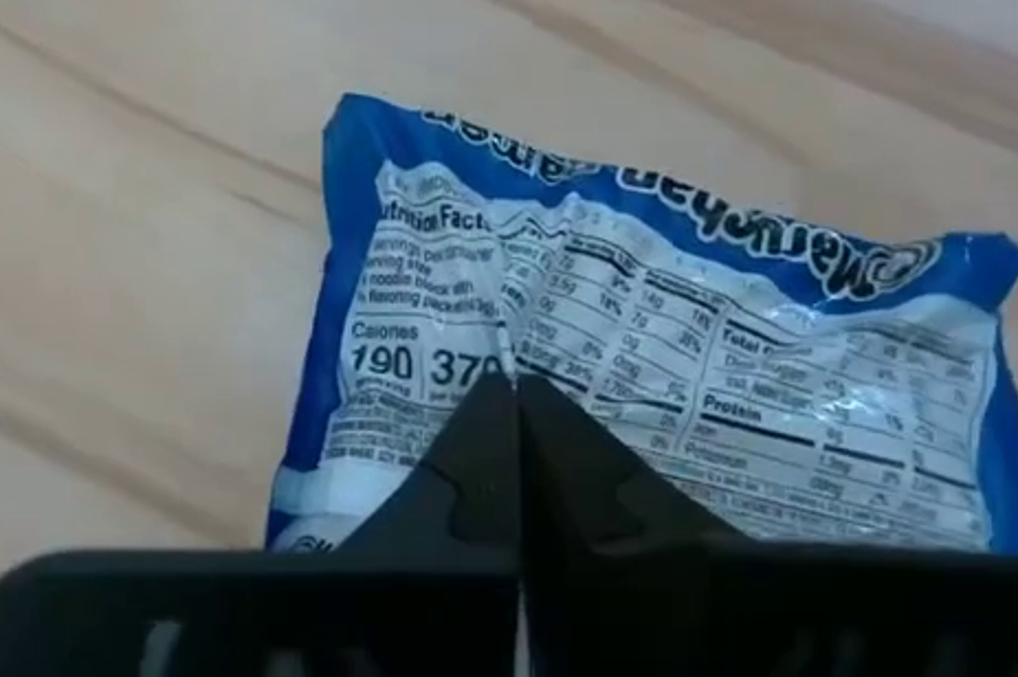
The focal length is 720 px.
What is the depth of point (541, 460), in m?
0.078
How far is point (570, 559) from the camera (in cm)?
6.8
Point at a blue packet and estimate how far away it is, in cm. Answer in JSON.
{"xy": [775, 348], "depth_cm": 12.6}
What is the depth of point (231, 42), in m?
0.165
